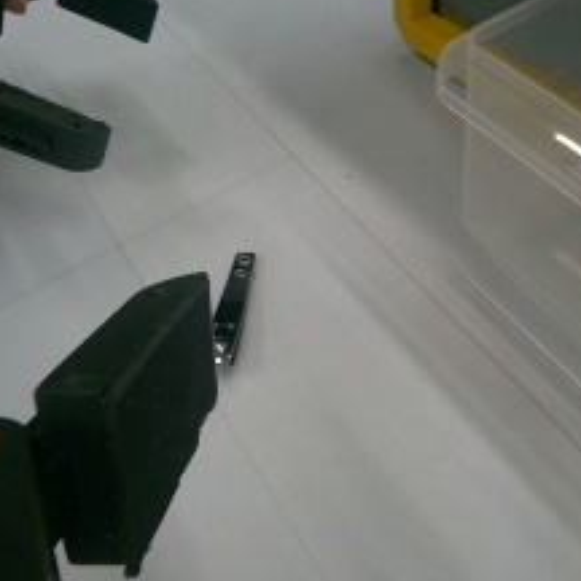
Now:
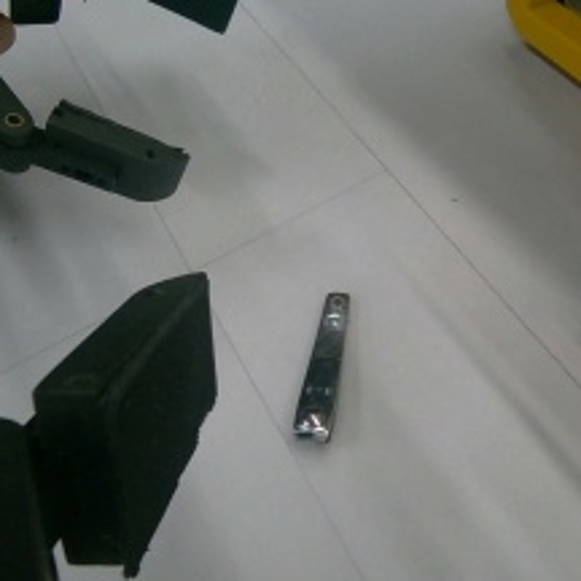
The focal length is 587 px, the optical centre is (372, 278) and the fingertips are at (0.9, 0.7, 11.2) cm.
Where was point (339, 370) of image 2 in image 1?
[243, 310]
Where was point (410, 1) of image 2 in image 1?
[316, 21]
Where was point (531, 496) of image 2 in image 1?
[408, 404]
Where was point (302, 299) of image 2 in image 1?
[217, 260]
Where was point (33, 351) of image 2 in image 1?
out of view
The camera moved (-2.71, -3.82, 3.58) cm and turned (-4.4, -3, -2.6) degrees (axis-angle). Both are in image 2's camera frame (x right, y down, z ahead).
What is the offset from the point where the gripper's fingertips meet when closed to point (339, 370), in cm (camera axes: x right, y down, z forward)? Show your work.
In image 1: (243, 310)
Lens distortion: small
Without the rotation = (243, 310) rotated by (4.4, 3, 2.6) degrees = (275, 260)
Shift in y = 260 - 370 = -110 px
Pixels from centre = 260 - 278 = -18 px
Depth = (focal length * move down - pixels from centre * move ahead) / shift = (587 * (-3.82) - (-18) * 3.58) / (-110) = (-2242.34 - (-64.44)) / (-110) = -2177.9 / (-110) = 19.8 cm
Right of the camera = (x - centre x) * depth / focal length = (339 - 372) * 19.8 / 587 = -1.1 cm
Down from the camera = (y - centre y) * depth / focal length = (370 - 278) * 19.8 / 587 = 3.1 cm
From the fingertips = (right, down, depth) - fingertips = (-1.1, 3.1, 19.8) - (0.9, 0.7, 11.2) = (-2.0, 2.4, 8.6) cm
Between the fingers? no
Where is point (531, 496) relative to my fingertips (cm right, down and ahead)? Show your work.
In image 1: (408, 404)
Lens distortion: small
Without the rotation = (408, 404) rotated by (4.4, 3, 2.6) degrees = (434, 360)
Shift in y = 360 - 496 = -136 px
Pixels from centre = 360 - 278 = 82 px
Depth = (focal length * move down - pixels from centre * move ahead) / shift = (587 * (-3.82) - 82 * 3.58) / (-136) = (-2242.34 - 293.56) / (-136) = -2535.9 / (-136) = 18.6 cm
Right of the camera = (x - centre x) * depth / focal length = (531 - 372) * 18.6 / 587 = 5.0 cm
Down from the camera = (y - centre y) * depth / focal length = (496 - 278) * 18.6 / 587 = 6.9 cm
From the fingertips = (right, down, depth) - fingertips = (5.0, 6.9, 18.6) - (0.9, 0.7, 11.2) = (4.1, 6.2, 7.4) cm
Between the fingers? no
